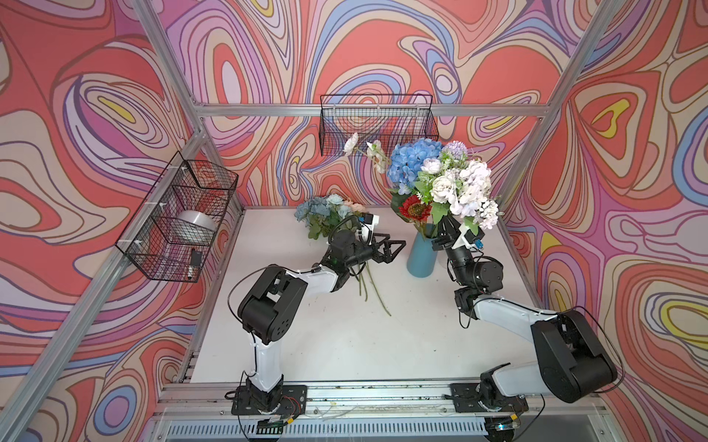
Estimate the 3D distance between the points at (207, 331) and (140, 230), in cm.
39.8
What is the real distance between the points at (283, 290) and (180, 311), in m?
0.55
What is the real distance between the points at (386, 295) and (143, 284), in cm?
71.4
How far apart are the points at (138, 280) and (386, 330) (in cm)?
71.2
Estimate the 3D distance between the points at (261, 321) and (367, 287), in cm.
52.0
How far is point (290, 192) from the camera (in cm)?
122.0
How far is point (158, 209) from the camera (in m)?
0.71
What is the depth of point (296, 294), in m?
0.52
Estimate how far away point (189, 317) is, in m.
0.89
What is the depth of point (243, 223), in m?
1.17
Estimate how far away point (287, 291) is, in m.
0.52
